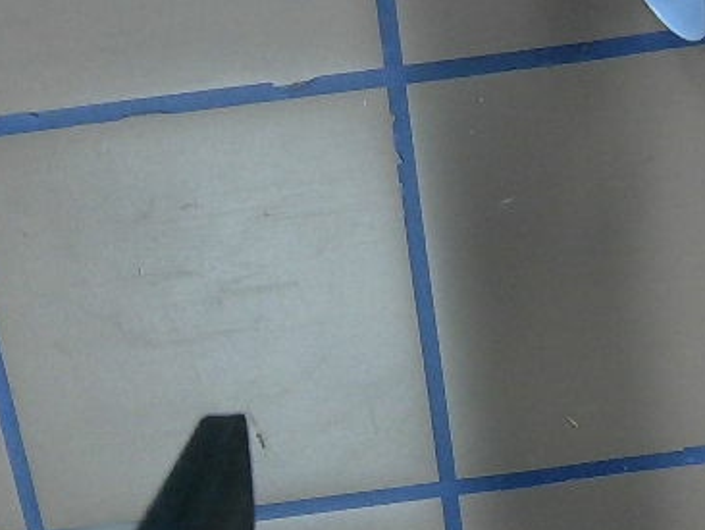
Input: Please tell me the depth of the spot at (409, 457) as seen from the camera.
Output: 52.3 centimeters from the camera.
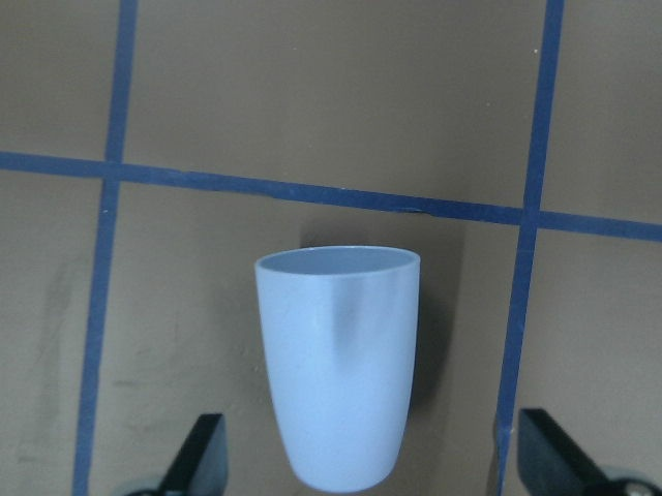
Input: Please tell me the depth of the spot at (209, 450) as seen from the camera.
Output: 12.7 centimeters from the camera.
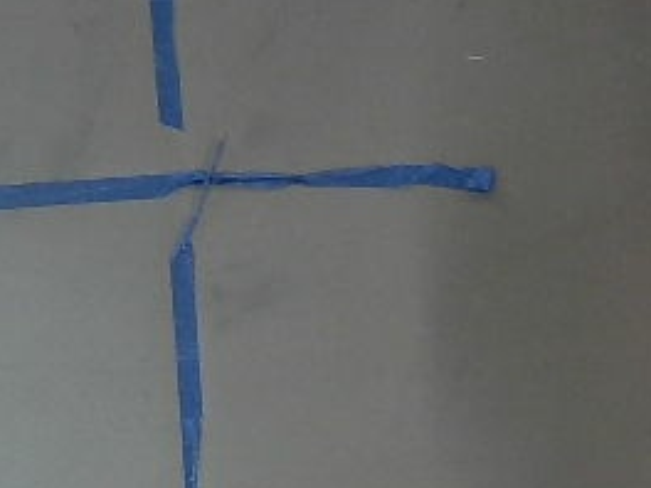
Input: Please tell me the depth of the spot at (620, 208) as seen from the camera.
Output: 51.3 centimeters from the camera.
